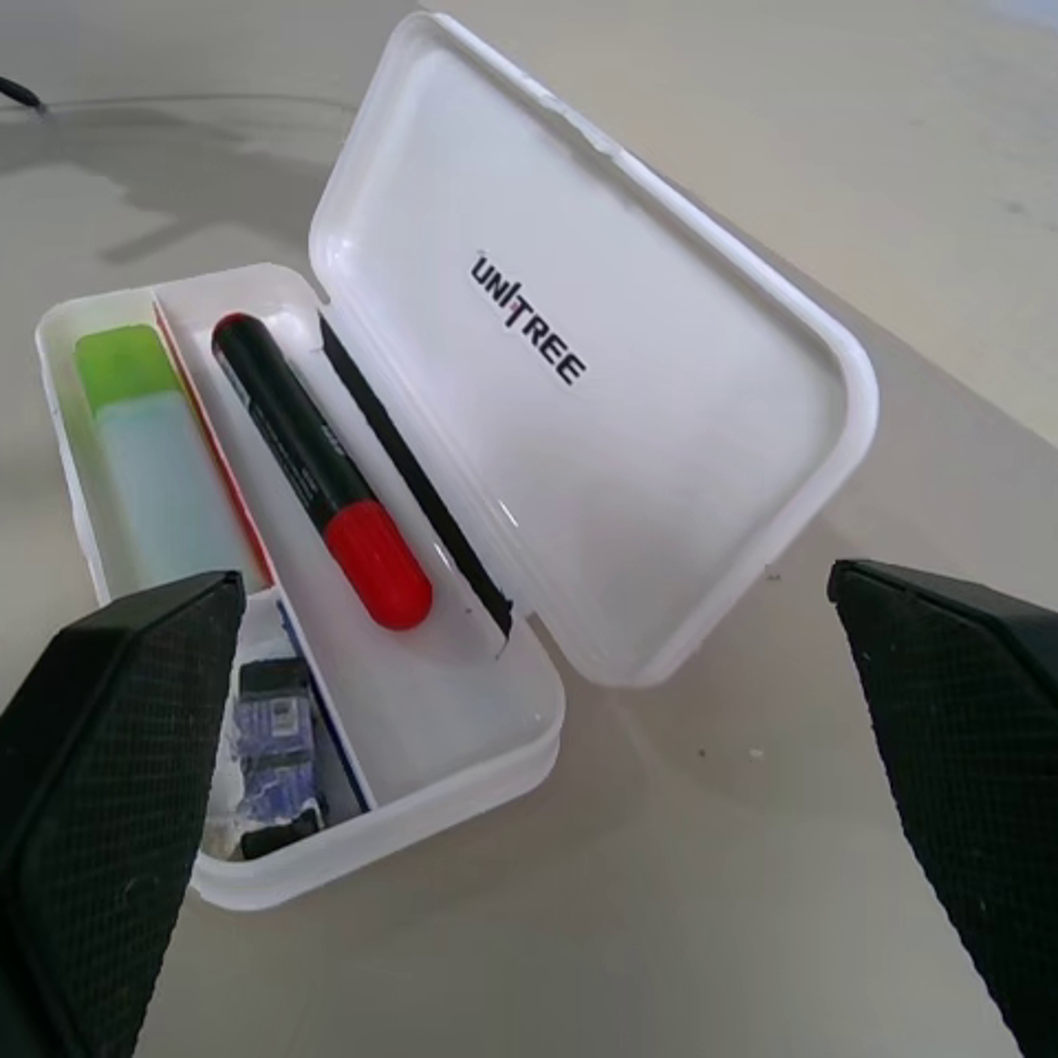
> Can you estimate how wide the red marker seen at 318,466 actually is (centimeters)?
1.9 cm
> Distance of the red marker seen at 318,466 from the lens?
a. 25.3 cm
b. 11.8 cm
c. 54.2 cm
a.
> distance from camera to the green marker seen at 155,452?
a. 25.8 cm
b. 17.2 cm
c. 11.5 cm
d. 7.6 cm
a.
